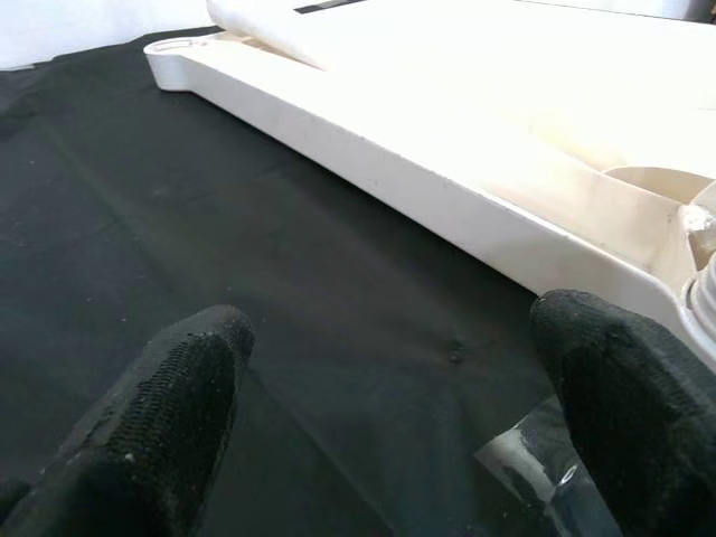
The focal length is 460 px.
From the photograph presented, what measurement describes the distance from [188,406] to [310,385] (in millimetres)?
101

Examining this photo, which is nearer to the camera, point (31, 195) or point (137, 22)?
point (31, 195)

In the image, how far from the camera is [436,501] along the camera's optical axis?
135 millimetres

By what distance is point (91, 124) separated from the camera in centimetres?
36.2

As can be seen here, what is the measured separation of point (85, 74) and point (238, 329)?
1.615 feet

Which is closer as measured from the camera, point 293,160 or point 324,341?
point 324,341

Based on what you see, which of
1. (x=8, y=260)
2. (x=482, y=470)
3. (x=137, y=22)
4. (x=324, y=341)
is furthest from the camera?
(x=137, y=22)

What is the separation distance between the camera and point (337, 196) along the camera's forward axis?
0.867 feet

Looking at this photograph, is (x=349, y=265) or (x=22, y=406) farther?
(x=349, y=265)

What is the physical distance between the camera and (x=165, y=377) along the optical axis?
69 millimetres

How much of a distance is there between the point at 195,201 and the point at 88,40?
0.396m

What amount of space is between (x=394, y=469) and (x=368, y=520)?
0.057 ft

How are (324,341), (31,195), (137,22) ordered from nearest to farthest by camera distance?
(324,341), (31,195), (137,22)

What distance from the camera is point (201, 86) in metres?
0.360

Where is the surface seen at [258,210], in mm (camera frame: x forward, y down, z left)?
(256, -32, 58)

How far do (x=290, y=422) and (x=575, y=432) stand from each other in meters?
0.100

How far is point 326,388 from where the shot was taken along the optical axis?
16.6cm

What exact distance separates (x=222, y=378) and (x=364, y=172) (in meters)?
0.181

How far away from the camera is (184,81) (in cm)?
38.1

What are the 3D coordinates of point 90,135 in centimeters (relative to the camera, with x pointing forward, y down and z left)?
(34.6, -10.1, 20.8)

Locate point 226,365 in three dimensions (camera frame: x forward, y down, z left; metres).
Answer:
(0.083, 0.018, 0.025)

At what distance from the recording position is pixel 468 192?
19.3 centimetres

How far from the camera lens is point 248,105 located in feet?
1.029
